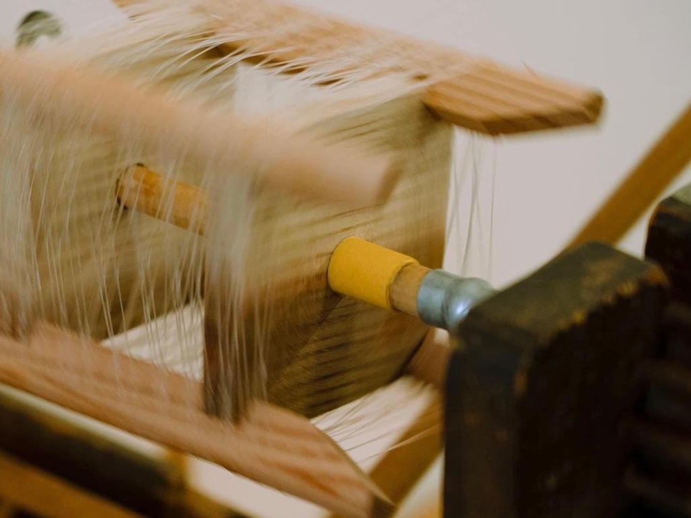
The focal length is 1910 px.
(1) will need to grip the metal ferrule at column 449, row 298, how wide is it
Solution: 29 millimeters.
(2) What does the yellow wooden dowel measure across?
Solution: 30 millimeters.
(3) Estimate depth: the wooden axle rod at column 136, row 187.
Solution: 1035 millimeters.
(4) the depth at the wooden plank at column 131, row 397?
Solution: 999 millimeters.
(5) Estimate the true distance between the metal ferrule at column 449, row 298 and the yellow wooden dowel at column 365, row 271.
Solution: 48 millimeters.
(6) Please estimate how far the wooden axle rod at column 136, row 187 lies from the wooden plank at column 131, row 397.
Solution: 119 millimeters.
